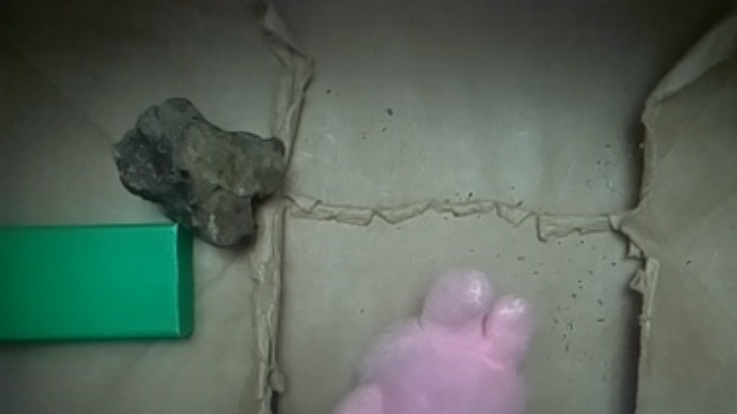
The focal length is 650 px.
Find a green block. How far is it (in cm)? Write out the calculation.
Location: (22, 283)
Opposite edges: (68, 226), (70, 338)
Size in the image = sqrt((70 - 68)**2 + (338 - 226)**2) = 112 px
True size ~ 2.9 cm
Depth = focal length * true size / size in the image = 650 * 2.9 / 112 = 16.8 cm
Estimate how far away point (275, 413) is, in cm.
18.8
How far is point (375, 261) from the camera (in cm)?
19.0
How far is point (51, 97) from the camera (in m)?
0.180
